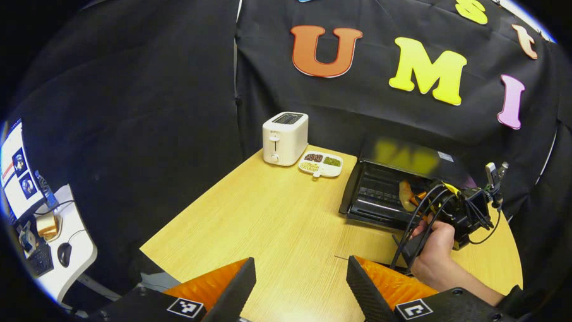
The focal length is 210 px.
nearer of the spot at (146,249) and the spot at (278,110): the spot at (146,249)
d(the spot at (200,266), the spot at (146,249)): 15.1 cm
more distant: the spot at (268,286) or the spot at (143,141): the spot at (143,141)
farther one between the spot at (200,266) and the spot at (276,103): the spot at (276,103)
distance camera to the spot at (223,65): 79.8 cm
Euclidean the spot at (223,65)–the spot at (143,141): 50.2 cm
